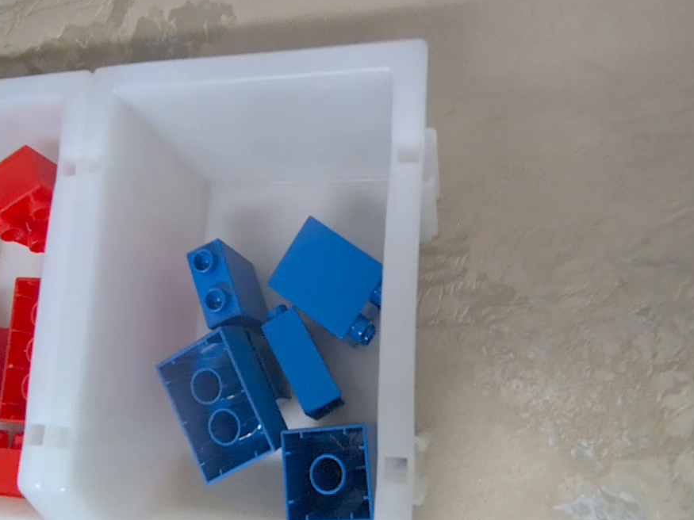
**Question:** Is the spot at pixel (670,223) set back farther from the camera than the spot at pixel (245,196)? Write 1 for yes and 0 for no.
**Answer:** 0

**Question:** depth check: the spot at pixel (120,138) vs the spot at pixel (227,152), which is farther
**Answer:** spot at pixel (227,152)

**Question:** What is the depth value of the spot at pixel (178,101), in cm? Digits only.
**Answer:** 20.1

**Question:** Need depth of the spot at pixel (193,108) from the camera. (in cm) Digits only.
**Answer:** 20.3

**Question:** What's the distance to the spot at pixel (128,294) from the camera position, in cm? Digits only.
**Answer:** 20.1

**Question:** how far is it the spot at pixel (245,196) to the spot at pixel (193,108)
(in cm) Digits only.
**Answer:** 6.4

